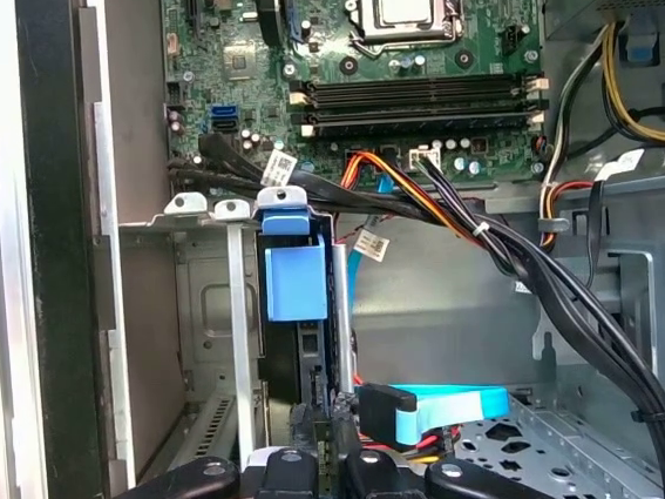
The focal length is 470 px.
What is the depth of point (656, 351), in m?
0.217
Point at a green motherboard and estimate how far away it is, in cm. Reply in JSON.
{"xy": [223, 62], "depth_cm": 30.3}
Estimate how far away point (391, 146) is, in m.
0.283
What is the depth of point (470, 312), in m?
0.322
